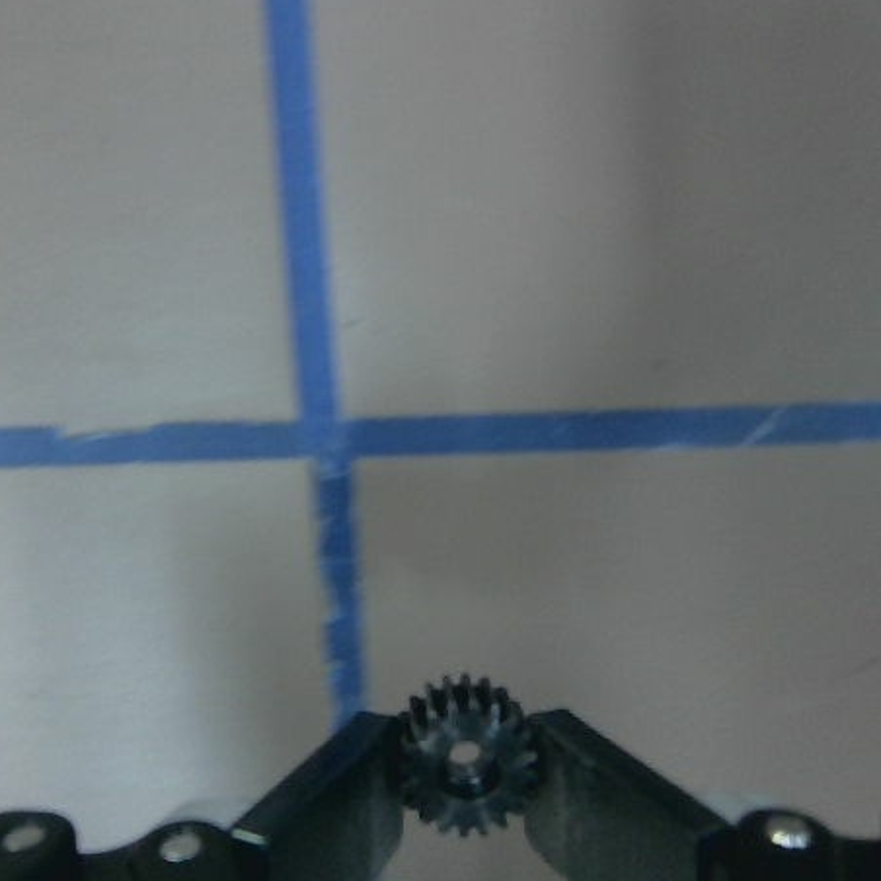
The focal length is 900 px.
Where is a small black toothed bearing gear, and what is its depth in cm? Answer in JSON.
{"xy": [470, 759], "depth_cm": 13.6}
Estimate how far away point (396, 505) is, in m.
0.22
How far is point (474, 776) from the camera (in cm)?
13.3
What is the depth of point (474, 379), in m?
0.21
